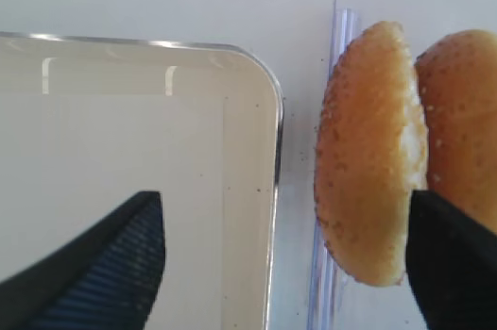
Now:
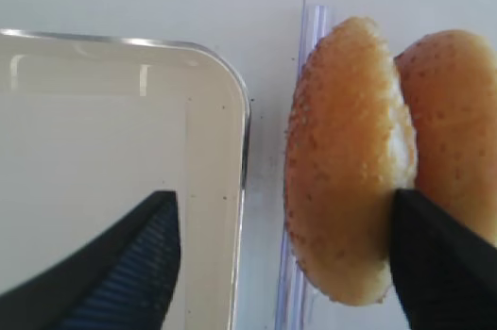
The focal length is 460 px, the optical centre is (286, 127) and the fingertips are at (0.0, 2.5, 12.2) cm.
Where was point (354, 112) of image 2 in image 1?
[373, 109]
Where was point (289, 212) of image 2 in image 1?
[316, 199]
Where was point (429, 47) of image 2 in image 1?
[450, 46]
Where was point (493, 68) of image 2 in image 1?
out of view
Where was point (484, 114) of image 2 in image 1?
out of view
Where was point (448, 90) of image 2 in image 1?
[468, 84]
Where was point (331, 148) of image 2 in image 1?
[351, 141]
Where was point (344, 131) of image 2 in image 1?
[363, 126]
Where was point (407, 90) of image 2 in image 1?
[430, 85]
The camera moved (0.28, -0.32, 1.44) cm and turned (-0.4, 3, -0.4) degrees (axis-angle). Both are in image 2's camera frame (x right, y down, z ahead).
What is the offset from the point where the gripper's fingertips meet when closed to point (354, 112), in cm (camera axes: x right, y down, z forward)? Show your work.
Match in image 1: (373, 109)
Lens distortion: small
Without the rotation = (373, 109) rotated by (0.4, -3, 0.4) degrees = (348, 106)
Parallax in x = 348 - 354 = -6 px, too small to triangulate
Estimated depth ≈ 11.6 cm
Right of the camera = (x - centre x) × depth / focal length = (354 - 286) × 11.6 / 460 = 1.7 cm
Down from the camera = (y - centre y) × depth / focal length = (112 - 127) × 11.6 / 460 = -0.4 cm
From the fingertips = (right, down, depth) - fingertips = (1.7, -0.4, 11.6) - (0.0, 2.5, 12.2) = (1.7, -2.9, -0.6) cm
Between the fingers? no
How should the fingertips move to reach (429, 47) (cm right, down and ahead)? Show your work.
Match in image 1: (450, 46)
Lens distortion: small
Without the rotation = (450, 46) rotated by (0.4, -3, 0.4) degrees = (424, 45)
Parallax in x = 424 - 429 = -5 px, too small to triangulate
Estimated depth ≈ 14.4 cm
Right of the camera = (x - centre x) × depth / focal length = (429 - 286) × 14.4 / 460 = 4.5 cm
Down from the camera = (y - centre y) × depth / focal length = (47 - 127) × 14.4 / 460 = -2.5 cm
From the fingertips = (right, down, depth) - fingertips = (4.5, -2.5, 14.4) - (0.0, 2.5, 12.2) = (4.5, -5.0, 2.2) cm
Between the fingers? no
